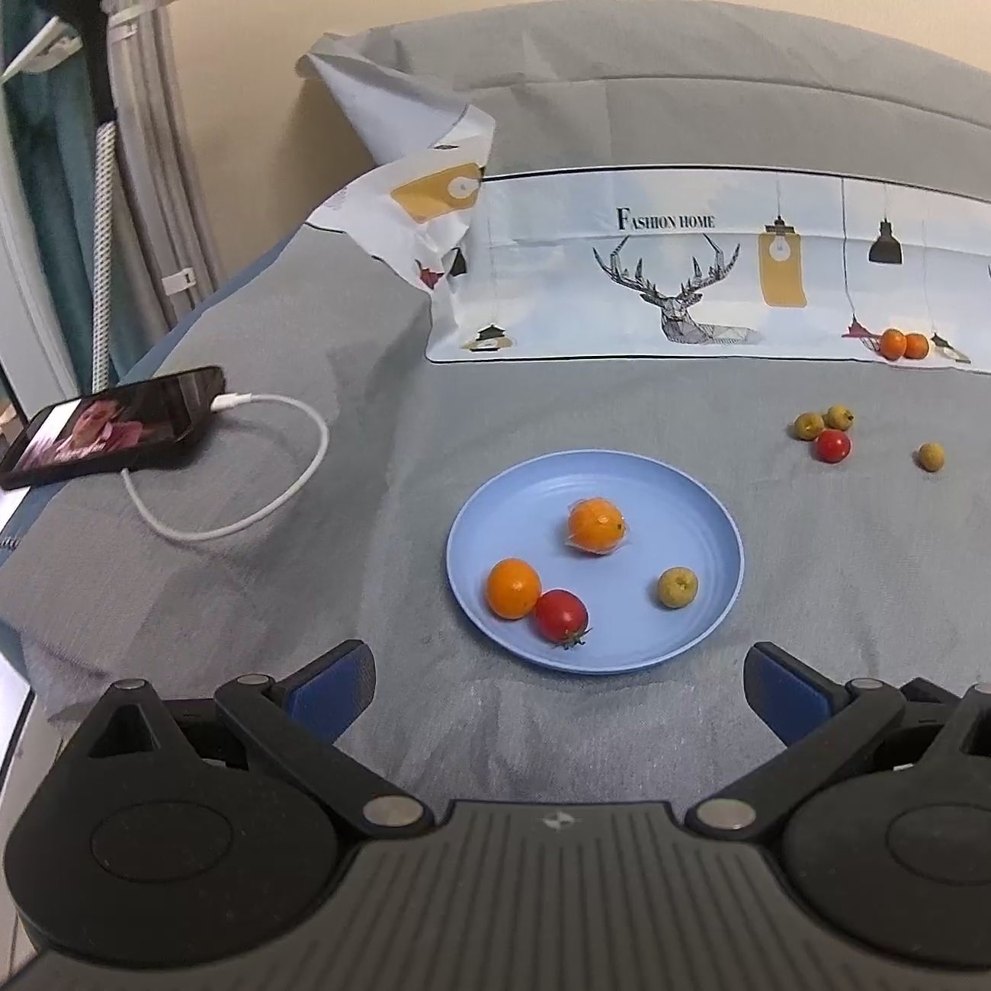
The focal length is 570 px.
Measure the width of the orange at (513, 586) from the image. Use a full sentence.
Side to side, the width of the orange at (513, 586) is about 33 mm.

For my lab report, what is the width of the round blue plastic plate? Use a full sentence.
In reality, the round blue plastic plate is 195 mm wide.

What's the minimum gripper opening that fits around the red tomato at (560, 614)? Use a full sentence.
To grasp the red tomato at (560, 614), the gripper must open about 34 mm.

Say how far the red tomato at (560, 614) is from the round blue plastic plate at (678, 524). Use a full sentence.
The estimated distance from the round blue plastic plate at (678, 524) to the red tomato at (560, 614) is 124 mm.

